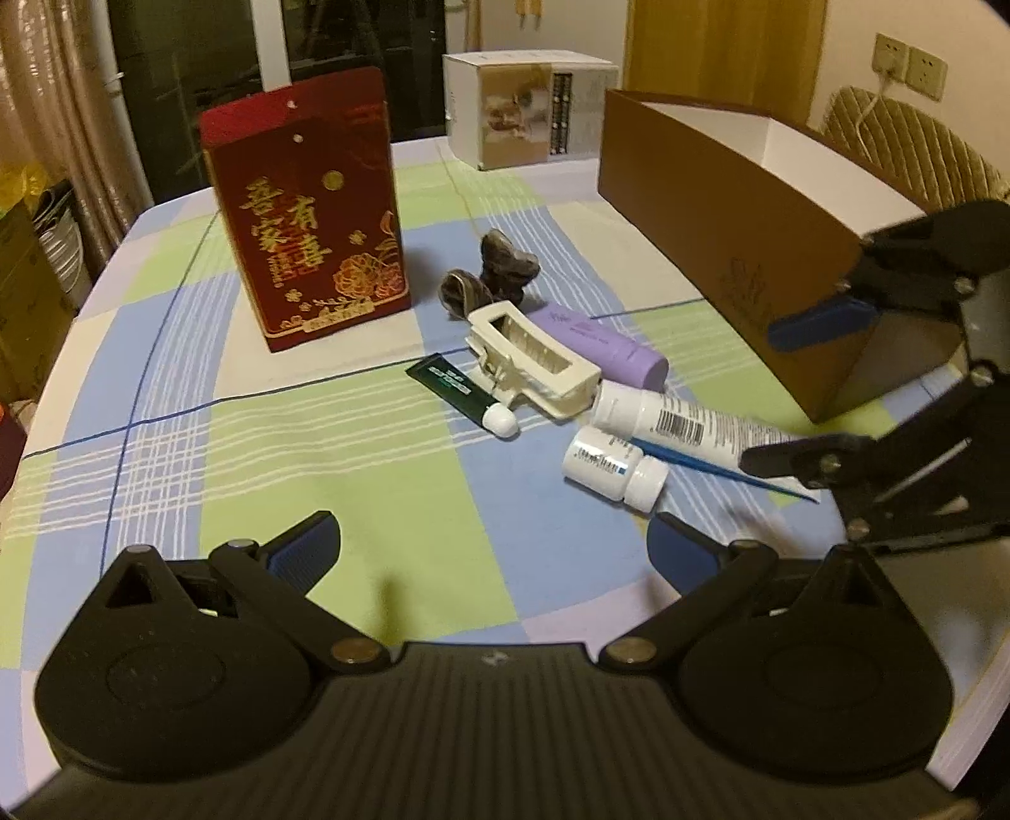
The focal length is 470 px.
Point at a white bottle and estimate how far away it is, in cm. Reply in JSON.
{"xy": [608, 465], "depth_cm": 20.8}
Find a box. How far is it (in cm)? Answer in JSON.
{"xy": [513, 106], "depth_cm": 45.7}
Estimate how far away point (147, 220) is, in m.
0.482
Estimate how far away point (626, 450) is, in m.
0.212
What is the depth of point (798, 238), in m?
0.227
